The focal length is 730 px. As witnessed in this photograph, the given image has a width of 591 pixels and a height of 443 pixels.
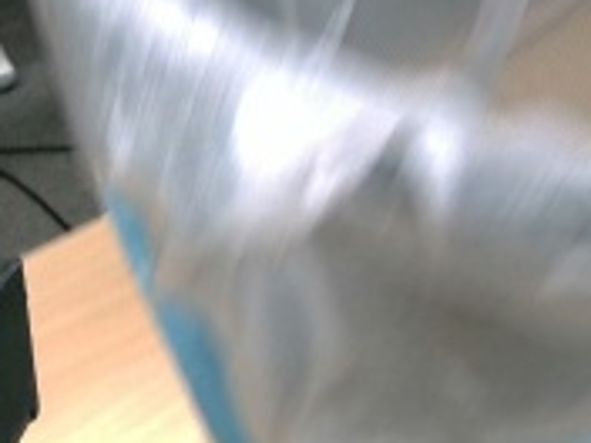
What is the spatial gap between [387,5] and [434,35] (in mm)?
26

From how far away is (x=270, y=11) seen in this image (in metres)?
0.287

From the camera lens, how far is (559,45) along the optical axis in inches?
12.25

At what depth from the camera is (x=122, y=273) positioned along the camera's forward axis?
444mm

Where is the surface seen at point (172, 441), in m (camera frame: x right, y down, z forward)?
(-0.063, 0.112, 0.365)

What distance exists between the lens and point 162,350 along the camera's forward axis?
403mm

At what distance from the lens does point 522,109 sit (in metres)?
0.336

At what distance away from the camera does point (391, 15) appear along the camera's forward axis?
1.009ft

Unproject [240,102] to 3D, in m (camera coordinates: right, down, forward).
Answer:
(-0.009, -0.018, 0.113)

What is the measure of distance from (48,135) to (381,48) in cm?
135.8

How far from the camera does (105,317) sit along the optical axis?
42.2 cm

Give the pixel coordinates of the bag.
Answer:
(505,192)

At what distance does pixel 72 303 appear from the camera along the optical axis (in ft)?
1.412
